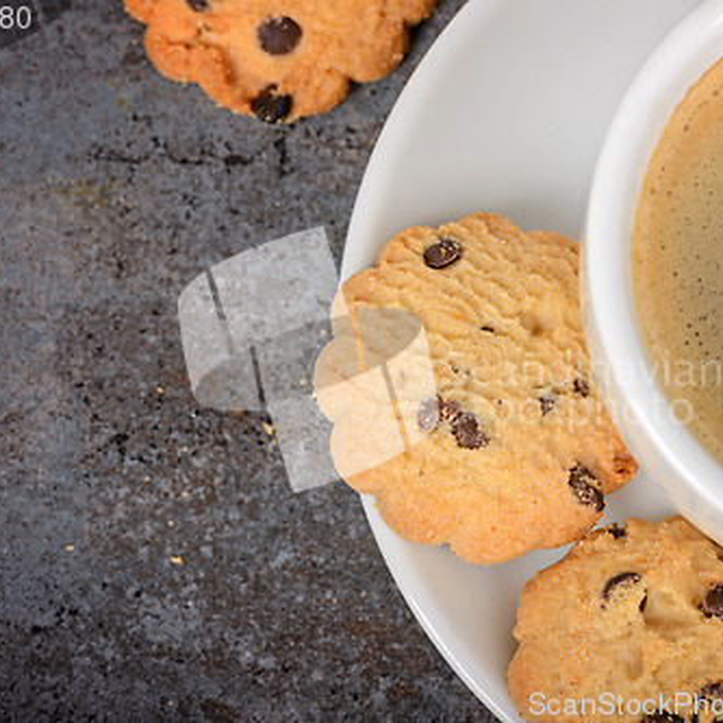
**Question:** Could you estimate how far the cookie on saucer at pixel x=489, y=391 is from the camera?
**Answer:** ~9.9 inches

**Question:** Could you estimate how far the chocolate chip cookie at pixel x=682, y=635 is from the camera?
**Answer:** ~9.8 inches

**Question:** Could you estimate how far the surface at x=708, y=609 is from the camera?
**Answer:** ~9.8 inches

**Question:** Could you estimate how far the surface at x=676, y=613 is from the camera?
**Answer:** ~9.9 inches

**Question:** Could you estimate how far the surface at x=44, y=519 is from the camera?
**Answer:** ~12.2 inches

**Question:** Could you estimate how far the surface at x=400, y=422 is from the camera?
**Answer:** ~9.9 inches

